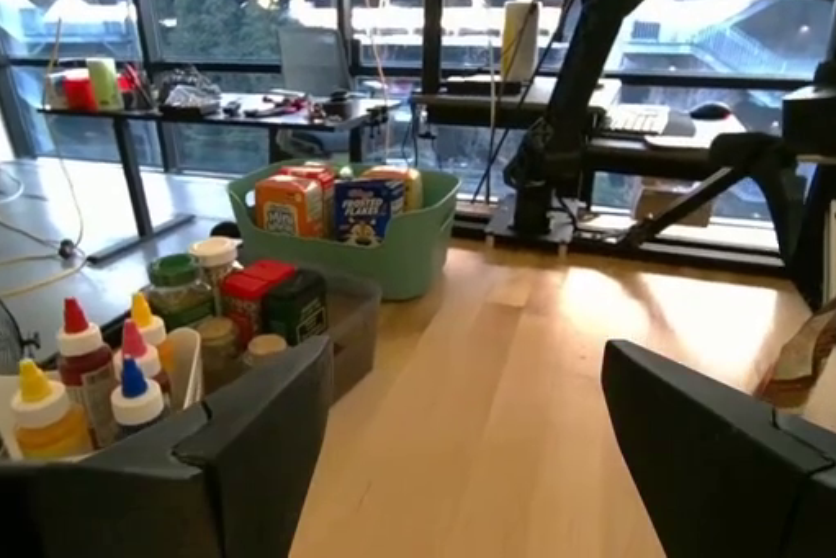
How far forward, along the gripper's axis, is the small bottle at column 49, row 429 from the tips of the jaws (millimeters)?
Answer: 163 mm.
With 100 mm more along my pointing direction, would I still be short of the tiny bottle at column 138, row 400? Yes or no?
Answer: Yes.
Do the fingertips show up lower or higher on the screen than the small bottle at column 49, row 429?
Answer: Higher.
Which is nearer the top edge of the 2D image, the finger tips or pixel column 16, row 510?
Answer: The finger tips.
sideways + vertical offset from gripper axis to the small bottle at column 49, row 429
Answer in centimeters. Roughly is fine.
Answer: Left by 23 cm / down by 14 cm.
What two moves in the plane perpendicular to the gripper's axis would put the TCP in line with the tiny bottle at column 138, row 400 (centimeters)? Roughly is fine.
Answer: Left by 18 cm / down by 13 cm.
